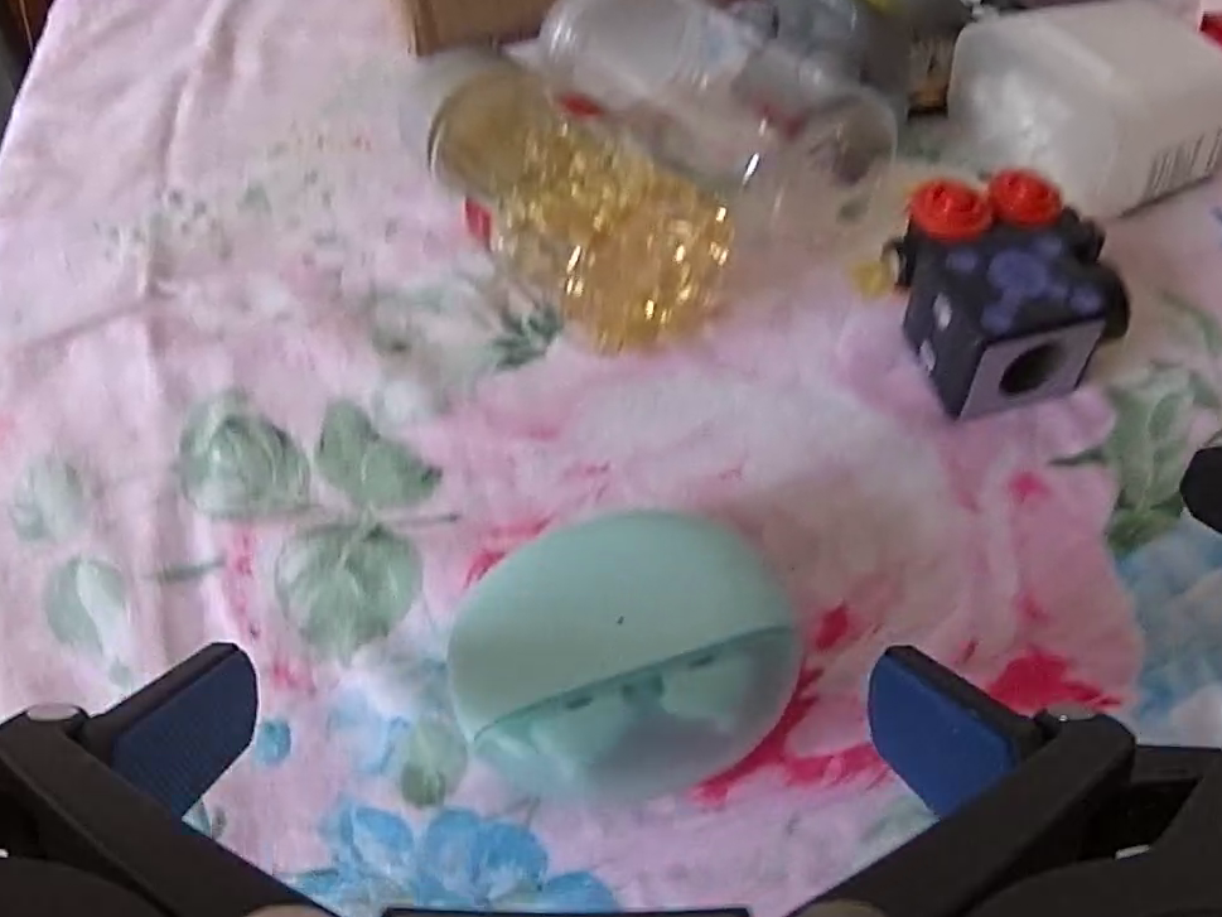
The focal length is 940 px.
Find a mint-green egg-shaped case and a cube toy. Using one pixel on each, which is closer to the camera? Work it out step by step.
Mint-green egg-shaped case: pixel (621, 657), depth: about 14.0 cm
Cube toy: pixel (1012, 304), depth: about 17.6 cm
Compare the depths: 14.0 < 17.6
Closer: mint-green egg-shaped case
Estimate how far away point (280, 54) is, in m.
0.330
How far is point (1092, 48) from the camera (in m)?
0.215
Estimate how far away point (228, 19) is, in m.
0.355
